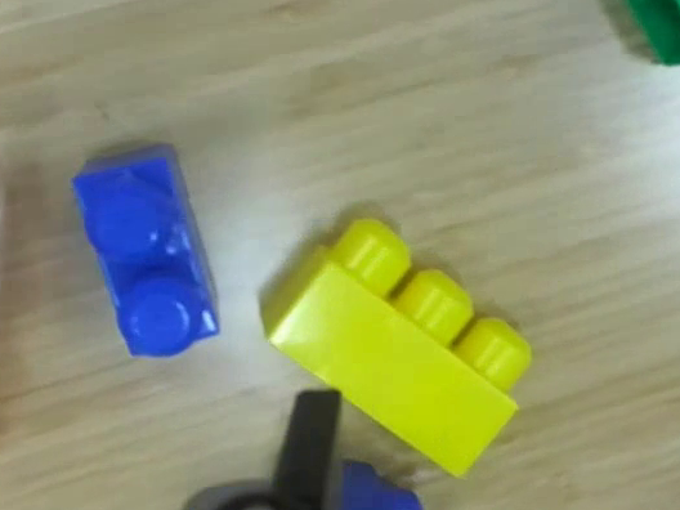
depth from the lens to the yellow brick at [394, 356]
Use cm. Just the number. 35.3
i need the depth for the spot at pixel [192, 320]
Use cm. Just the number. 31.2
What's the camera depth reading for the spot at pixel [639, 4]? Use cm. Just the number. 35.7
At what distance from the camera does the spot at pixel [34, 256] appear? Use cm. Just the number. 35.9
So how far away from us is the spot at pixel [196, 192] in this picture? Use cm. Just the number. 36.1
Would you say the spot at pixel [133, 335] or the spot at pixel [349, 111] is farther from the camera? spot at pixel [349, 111]
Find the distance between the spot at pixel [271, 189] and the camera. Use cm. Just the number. 36.5
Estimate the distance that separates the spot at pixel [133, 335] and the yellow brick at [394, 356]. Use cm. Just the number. 9.7
